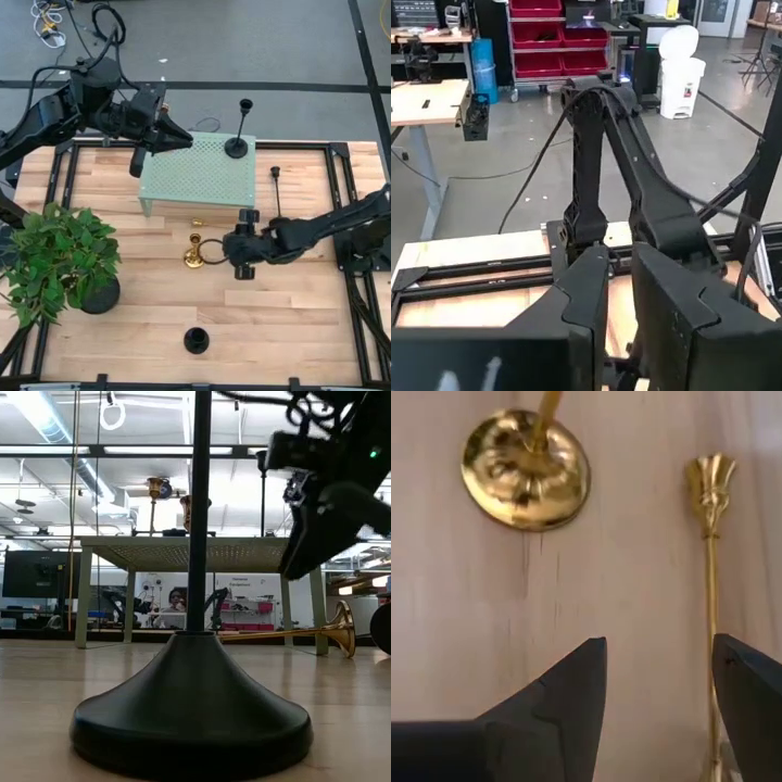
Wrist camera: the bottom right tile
To grasp the gold candle stick holder at (710, 564), the jaws have to slide right.
The gripper's remaining advance to be level with the gold candle stick holder at (710, 564) is 0.117 meters.
